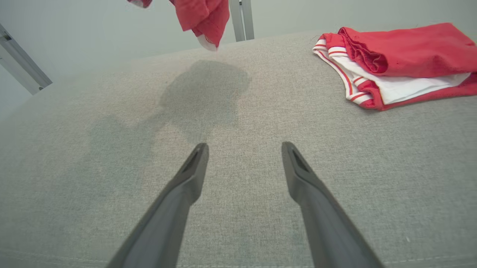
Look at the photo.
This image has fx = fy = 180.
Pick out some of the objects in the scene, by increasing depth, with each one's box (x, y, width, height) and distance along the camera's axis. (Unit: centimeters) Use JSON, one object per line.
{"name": "red cloth", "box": [127, 0, 103, 47], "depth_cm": 17.8}
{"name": "red cloth", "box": [338, 23, 139, 54], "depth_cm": 21.8}
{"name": "folded red shirt", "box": [313, 23, 164, 88], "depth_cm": 21.8}

